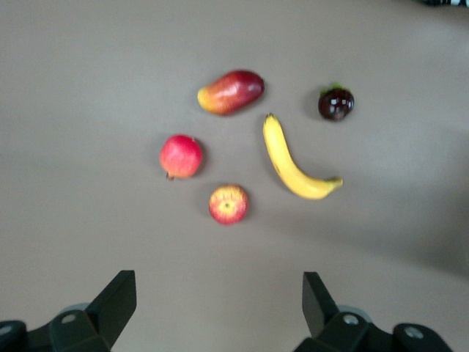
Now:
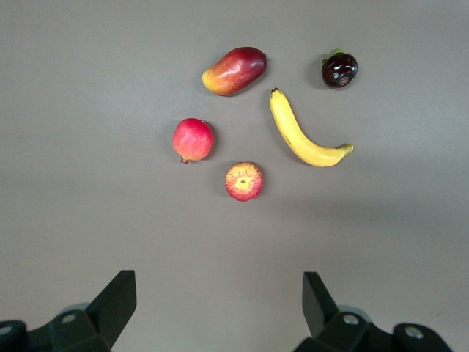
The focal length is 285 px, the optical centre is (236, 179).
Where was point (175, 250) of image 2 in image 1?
[151, 266]
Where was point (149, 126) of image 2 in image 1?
[139, 136]
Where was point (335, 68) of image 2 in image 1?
[332, 102]
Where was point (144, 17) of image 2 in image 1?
[146, 28]
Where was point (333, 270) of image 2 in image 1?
hidden
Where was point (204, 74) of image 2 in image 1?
[200, 92]
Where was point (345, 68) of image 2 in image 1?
[341, 104]
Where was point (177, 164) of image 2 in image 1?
[162, 179]
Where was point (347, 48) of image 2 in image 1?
[346, 82]
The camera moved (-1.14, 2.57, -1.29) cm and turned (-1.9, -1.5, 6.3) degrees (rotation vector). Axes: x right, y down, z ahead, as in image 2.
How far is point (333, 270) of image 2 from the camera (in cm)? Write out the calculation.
In image 1: hidden, so can't triangulate
Depth: about 60.9 cm
